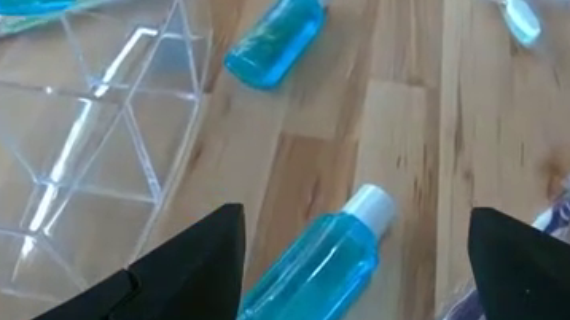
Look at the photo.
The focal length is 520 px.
- With respect to the loose bottle, is the toothbrushing station on the right or the left as seen in the photo?
- Left.
- I need the gripper to get away from the loose bottle. In the image, should it go down or up?
- Up.
- In the image, going from the loose bottle to the toothbrushing station, is the direction up or down?
- Up.
